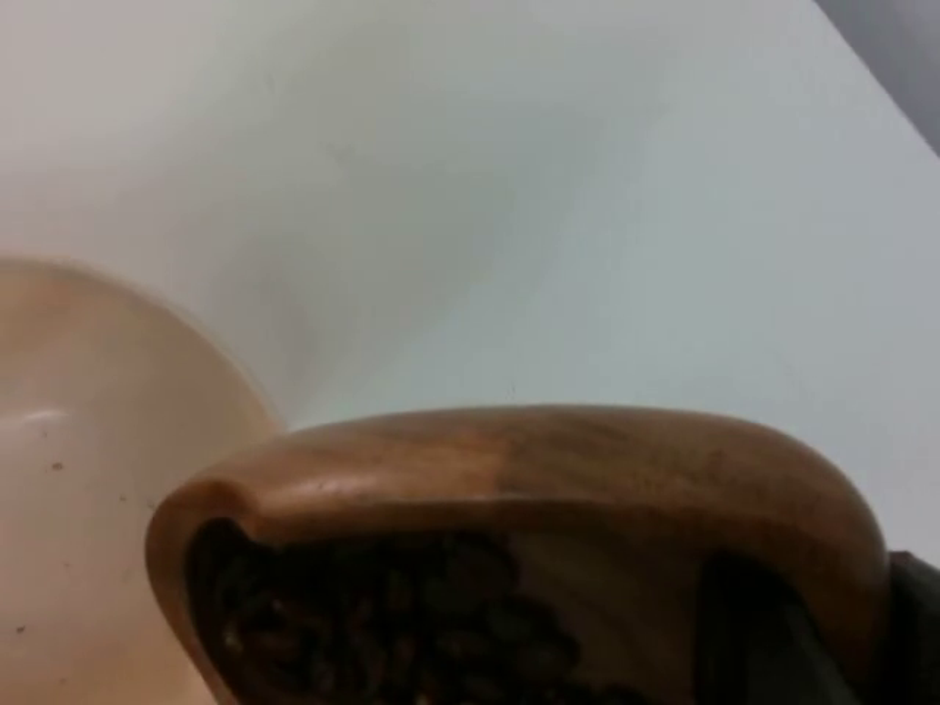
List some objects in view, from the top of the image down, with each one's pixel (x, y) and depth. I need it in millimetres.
- beige bowl: [109, 401], 324 mm
- dark brown bean: [483, 569], 110 mm
- dark brown bean: [241, 580], 121 mm
- dark brown bean: [398, 594], 116 mm
- dark brown bean: [444, 598], 115 mm
- dark brown bean: [517, 619], 114 mm
- dark brown bean: [312, 619], 121 mm
- dark brown bean: [460, 645], 119 mm
- dark brown bean: [285, 645], 124 mm
- dark brown bean: [404, 648], 121 mm
- dark brown bean: [367, 655], 122 mm
- dark brown bean: [548, 660], 118 mm
- dark brown bean: [323, 671], 125 mm
- dark brown bean: [291, 679], 127 mm

